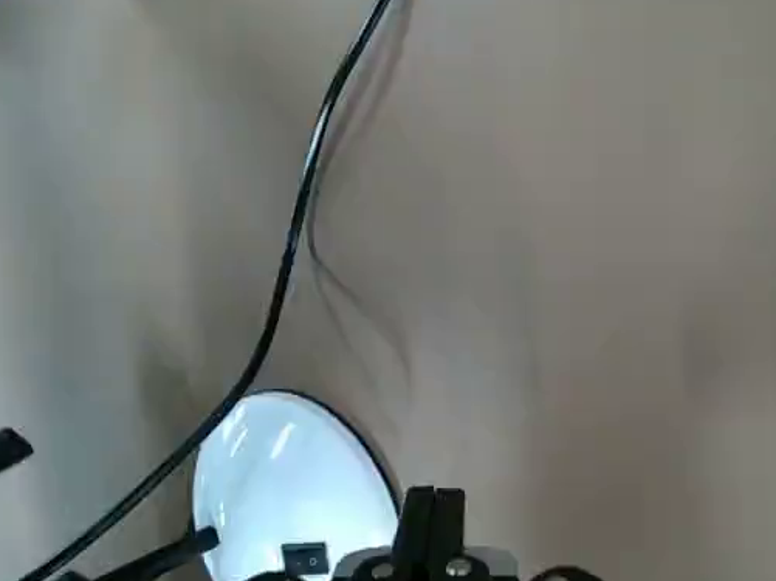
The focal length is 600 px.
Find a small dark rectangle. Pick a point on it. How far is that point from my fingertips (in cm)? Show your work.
Where the fingertips would meet: pixel (440, 515), depth: about 15.6 cm
Small dark rectangle: pixel (307, 558), depth: about 27.8 cm
Ahead = object depth - fingertip depth = 27.8 - 15.6 = 12.2 cm
Right of the fingertips: about -6.8 cm
Down from the fingertips: about 6.3 cm
Distance = sqrt(ahead^2 + right^2 + down^2) = sqrt(12.2^2 + (-6.8)^2 + 6.3^2) = 15.3 cm
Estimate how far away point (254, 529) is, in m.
0.303
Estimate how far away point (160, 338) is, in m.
0.356
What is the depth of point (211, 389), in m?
0.338
